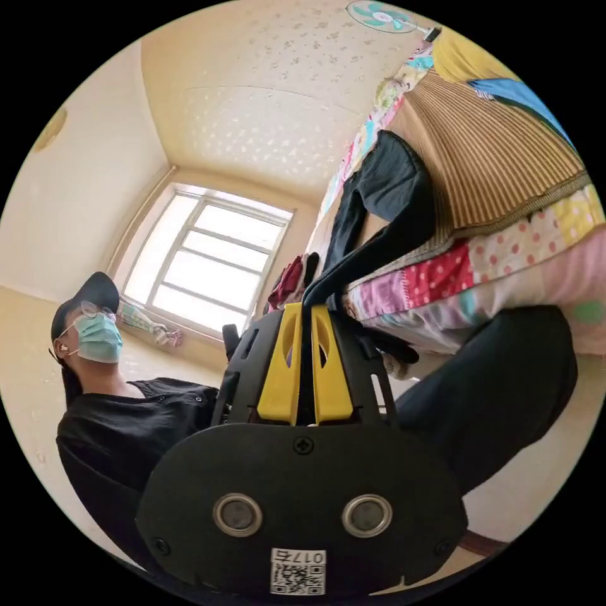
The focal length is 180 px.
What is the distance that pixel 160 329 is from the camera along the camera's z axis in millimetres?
1492

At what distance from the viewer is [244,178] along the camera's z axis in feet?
6.18

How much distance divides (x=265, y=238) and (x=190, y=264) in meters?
1.03

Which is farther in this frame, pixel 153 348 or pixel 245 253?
pixel 245 253

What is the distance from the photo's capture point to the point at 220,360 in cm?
174.9

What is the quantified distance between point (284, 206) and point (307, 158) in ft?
2.26

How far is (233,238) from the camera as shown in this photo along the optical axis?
6.788 feet

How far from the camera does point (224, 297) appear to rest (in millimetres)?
1972

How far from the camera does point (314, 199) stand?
2.00m

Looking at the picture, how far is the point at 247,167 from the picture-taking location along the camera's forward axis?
5.522ft

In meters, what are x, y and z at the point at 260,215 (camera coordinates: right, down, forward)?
(-0.588, -1.256, 2.132)

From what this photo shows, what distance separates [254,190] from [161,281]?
1.67 m

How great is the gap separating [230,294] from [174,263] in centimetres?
91.9

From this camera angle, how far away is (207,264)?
1974mm

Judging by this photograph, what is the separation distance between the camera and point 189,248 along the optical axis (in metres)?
1.95

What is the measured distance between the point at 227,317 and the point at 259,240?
1063mm

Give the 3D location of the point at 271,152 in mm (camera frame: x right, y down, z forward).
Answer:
(-351, -1654, 1411)

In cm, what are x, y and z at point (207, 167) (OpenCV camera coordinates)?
(-132.2, -194.5, 174.4)

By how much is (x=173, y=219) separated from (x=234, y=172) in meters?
1.08
